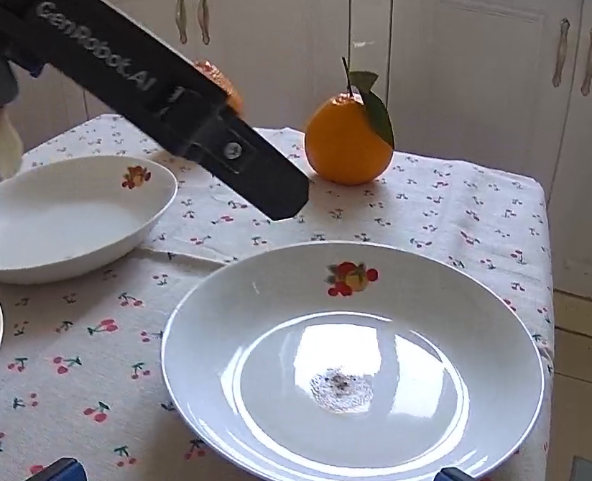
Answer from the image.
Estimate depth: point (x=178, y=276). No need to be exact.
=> 35 cm
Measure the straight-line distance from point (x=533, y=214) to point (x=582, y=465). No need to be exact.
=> 65 cm
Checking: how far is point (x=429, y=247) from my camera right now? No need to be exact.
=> 39 cm
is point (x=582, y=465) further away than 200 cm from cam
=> no
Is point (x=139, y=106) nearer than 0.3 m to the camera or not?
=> yes
